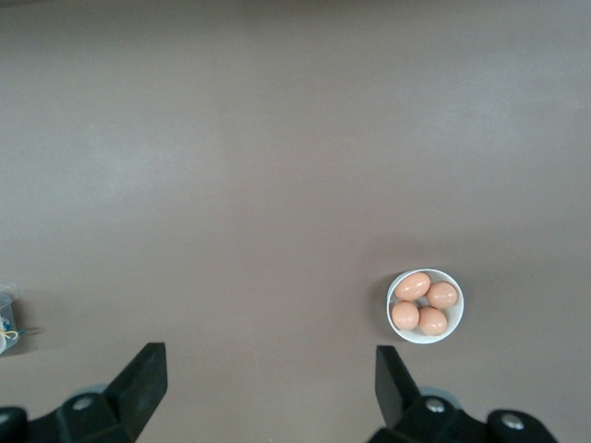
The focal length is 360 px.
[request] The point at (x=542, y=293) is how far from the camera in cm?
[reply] ~58.3 cm
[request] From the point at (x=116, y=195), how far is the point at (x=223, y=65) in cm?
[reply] ~26.5 cm
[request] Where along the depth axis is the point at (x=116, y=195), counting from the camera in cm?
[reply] ~56.8 cm
